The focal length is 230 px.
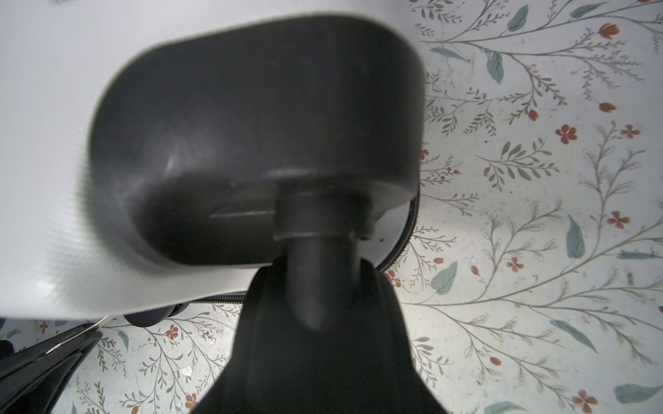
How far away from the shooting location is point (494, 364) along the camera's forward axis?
7.88 inches

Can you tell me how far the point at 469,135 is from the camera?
0.774ft

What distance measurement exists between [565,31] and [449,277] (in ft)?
0.842

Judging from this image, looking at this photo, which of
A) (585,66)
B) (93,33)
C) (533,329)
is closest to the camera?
(93,33)

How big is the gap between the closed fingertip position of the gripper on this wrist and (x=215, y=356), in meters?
0.229

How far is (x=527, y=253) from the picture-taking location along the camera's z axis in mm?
208

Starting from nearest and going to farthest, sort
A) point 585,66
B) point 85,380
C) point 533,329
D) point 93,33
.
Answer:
1. point 93,33
2. point 533,329
3. point 585,66
4. point 85,380

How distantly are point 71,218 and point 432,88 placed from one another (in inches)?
11.56

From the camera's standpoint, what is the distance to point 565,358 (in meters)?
0.190

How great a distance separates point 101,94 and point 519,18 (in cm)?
35.8

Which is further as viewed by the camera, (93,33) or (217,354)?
(217,354)

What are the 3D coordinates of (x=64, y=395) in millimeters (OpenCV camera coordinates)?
(-325, 232, 296)

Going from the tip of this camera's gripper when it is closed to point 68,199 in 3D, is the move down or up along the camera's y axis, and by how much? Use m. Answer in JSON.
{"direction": "up", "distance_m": 0.051}

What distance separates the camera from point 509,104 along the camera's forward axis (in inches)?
9.12

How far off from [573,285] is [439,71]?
0.737 feet

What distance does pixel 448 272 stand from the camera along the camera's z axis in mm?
220

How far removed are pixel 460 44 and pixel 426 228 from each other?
0.633ft

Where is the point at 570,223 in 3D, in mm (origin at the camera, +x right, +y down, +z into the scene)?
(221, 18, 204)

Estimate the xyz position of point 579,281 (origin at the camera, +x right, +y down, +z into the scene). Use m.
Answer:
(0.219, 0.063, 0.196)

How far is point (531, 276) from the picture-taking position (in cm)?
20.4

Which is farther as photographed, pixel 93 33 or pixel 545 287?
pixel 545 287

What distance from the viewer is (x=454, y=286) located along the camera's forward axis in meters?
0.217

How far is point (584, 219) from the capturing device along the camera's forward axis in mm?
202

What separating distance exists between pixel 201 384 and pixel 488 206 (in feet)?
1.139

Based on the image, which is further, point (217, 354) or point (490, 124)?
point (217, 354)

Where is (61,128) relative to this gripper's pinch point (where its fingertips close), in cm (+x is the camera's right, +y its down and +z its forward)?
(-5.9, -6.7, -4.0)

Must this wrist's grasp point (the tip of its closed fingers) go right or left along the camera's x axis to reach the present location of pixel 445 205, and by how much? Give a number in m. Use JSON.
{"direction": "right", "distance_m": 0.126}
